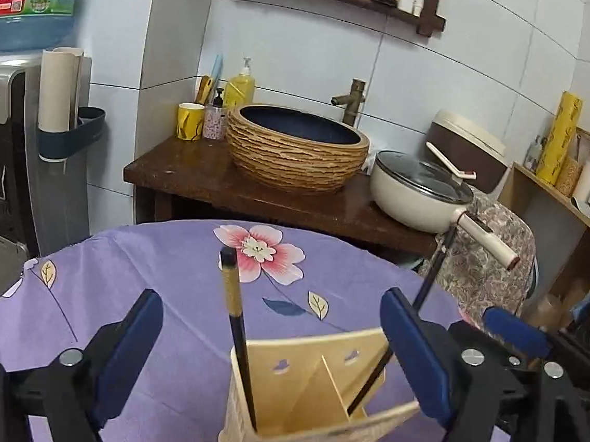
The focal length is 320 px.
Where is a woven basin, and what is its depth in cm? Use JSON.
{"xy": [295, 151], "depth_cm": 67.9}
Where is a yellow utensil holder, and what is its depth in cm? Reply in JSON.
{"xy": [306, 383], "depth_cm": 22.7}
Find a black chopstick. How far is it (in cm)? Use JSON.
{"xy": [228, 254], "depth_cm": 14.6}
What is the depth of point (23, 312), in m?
0.29
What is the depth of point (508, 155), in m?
1.01
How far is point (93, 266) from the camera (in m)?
0.40
